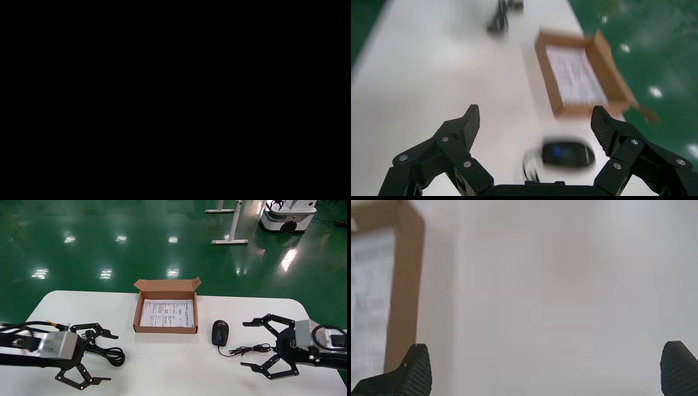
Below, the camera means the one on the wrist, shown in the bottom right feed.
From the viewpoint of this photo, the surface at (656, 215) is 354 mm away.
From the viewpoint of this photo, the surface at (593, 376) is 307 mm away.
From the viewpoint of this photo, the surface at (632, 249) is 346 mm away.
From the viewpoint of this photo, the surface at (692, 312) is 308 mm away.
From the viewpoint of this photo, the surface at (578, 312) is 333 mm away.
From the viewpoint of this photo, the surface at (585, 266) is 351 mm away.
